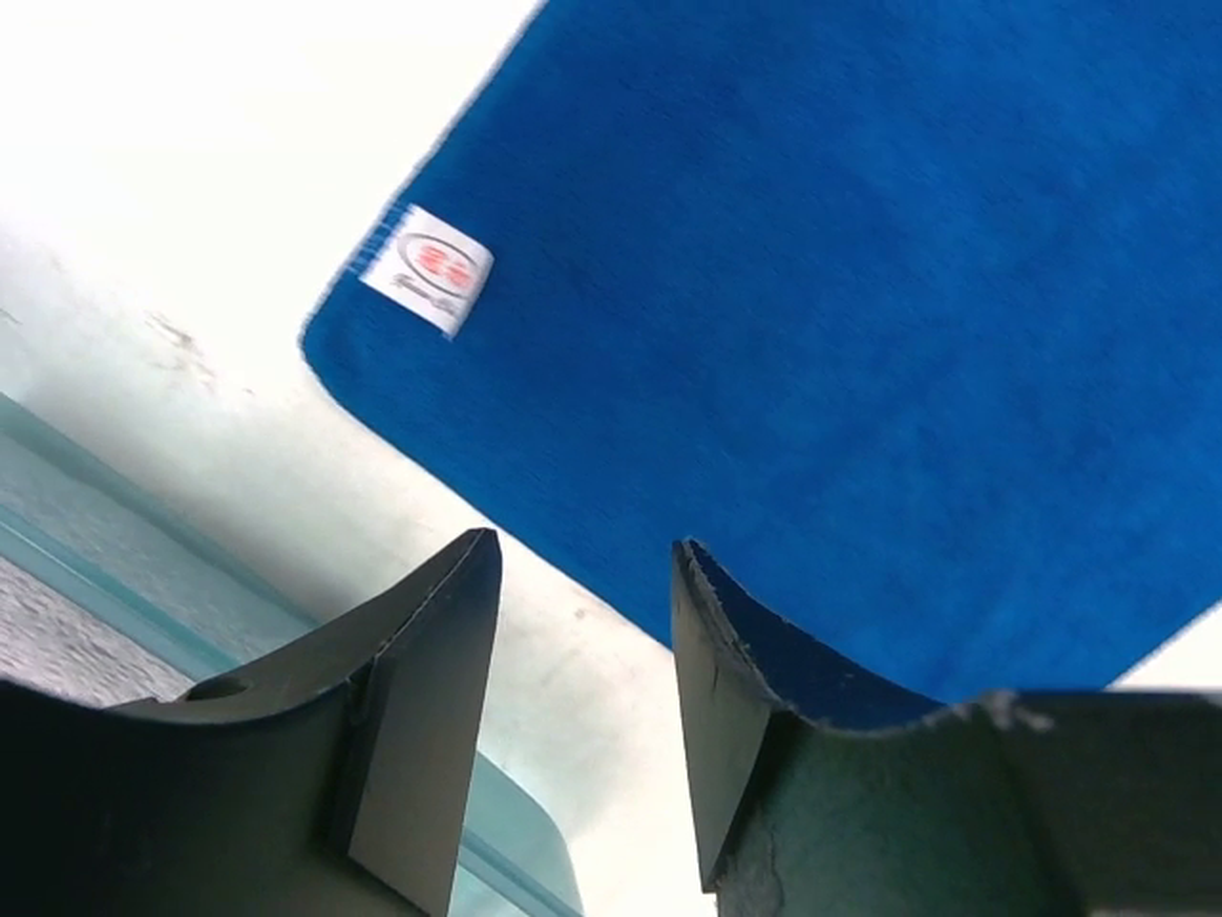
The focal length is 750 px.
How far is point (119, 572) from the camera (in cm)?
17.4
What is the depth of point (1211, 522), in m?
0.257
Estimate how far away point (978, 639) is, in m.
0.271
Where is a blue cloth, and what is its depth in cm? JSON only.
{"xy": [850, 304], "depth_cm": 21.4}
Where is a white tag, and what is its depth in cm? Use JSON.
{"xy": [430, 268], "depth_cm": 20.2}
